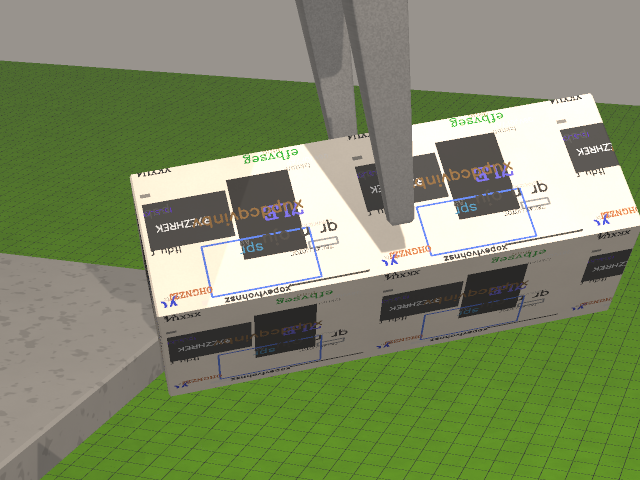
| the box at x=367, y=282-the surface at x=463, y=342 closer to camera | box at x=367, y=282 |
| the surface at x=137, y=456 distance from viewpoint (centimeters) | 254.2 |
| less depth (the surface at x=575, y=228 vs the surface at x=580, y=321) | surface at x=575, y=228 |
| the surface at x=350, y=294 depth value (centimeters) | 60.9 |
| range the surface at x=575, y=228 to the box at x=367, y=282 (centimeters) | 9.0 |
| distance camera to the surface at x=489, y=219 (centimeters) | 61.5 |
